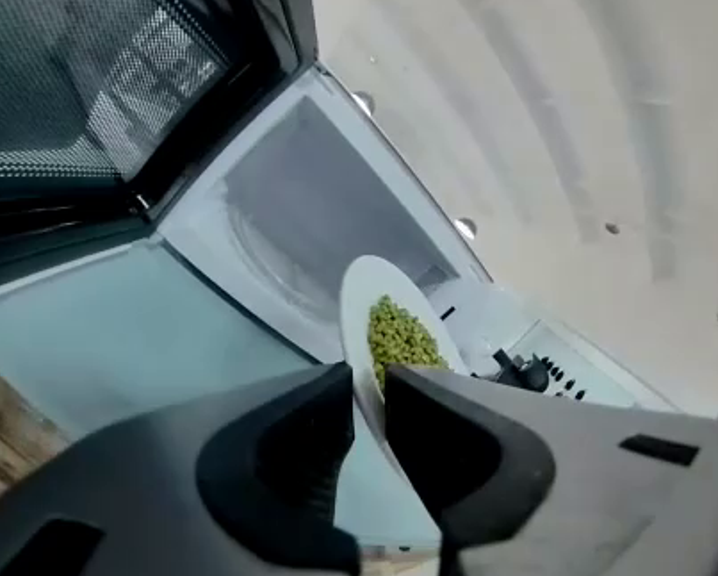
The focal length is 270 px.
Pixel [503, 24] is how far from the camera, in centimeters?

187.8 cm

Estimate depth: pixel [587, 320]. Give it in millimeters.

3538 mm

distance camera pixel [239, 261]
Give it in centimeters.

29.5 cm

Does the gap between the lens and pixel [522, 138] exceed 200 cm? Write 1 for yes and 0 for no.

1

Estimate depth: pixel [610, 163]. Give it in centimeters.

231.0 cm

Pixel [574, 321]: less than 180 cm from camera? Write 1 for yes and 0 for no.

0

